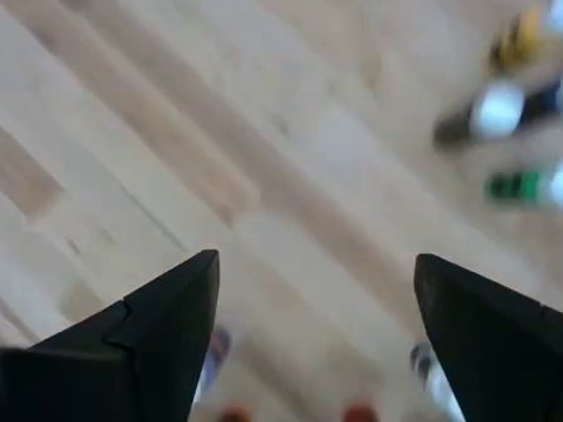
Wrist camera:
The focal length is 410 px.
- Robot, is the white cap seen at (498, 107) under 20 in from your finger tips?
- Yep
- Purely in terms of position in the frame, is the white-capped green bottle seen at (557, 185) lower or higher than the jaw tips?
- In the frame, the white-capped green bottle seen at (557, 185) appears higher than the jaw tips.
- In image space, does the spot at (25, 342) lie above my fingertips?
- Nope.
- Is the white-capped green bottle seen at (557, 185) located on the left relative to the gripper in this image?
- Nope
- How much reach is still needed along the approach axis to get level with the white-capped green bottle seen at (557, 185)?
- Around 6.6 in forward.
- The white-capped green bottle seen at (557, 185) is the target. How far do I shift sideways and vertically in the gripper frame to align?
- Move 7.0 in right and 1.3 in down.
